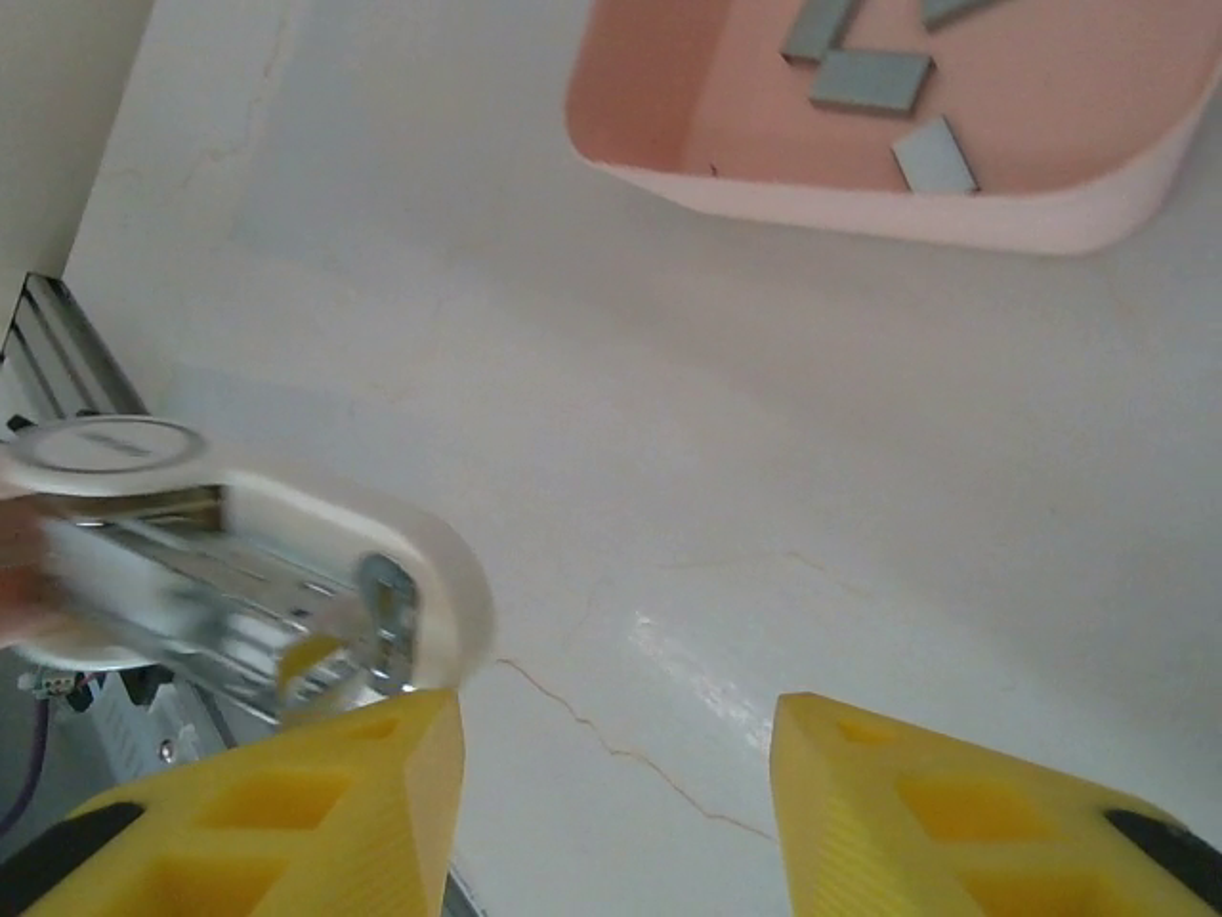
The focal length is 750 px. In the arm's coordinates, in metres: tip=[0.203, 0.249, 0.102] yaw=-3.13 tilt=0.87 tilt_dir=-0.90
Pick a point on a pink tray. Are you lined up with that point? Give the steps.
Pink tray: at (1070, 214)
Spot straight below the gripper: (855, 672)
Gap right in the image: about 0.052 m
Gap up in the image: about 0.079 m
Image right, in the arm's axes = (cos(yaw), sin(yaw)) = (cos(-3.13), sin(-3.13)) = (-1.000, -0.012)
Image up, in the arm's axes = (-sin(yaw), cos(yaw)) = (0.012, -1.000)
Move = gap right * image right + gap up * image up = 0.052 * (-1.000, -0.012) + 0.079 * (0.012, -1.000) = (-0.051, -0.080) m
Target = tip + move = (0.203, 0.249) + (-0.051, -0.080) = (0.152, 0.169) m
Distance to move = sqrt((-0.051)^2 + (-0.080)^2) = 0.095 m
Lined up (within 0.02 m)? 0.095 >= 0.02, so no
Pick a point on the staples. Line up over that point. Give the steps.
Staples: at (869, 77)
Spot straight below the gripper: (855, 672)
Gap right in the image: about 0.014 m
Gap up in the image: about 0.137 m
Image right, in the arm's axes = (cos(yaw), sin(yaw)) = (cos(-3.13), sin(-3.13)) = (-1.000, -0.012)
Image up, in the arm's axes = (-sin(yaw), cos(yaw)) = (0.012, -1.000)
Move = gap right * image right + gap up * image up = 0.014 * (-1.000, -0.012) + 0.137 * (0.012, -1.000) = (-0.012, -0.137) m
Target = tip + move = (0.203, 0.249) + (-0.012, -0.137) = (0.191, 0.112) m
Distance to move = sqrt((-0.012)^2 + (-0.137)^2) = 0.138 m
Lined up before moving (within 0.02 m)? 0.138 >= 0.02, so no
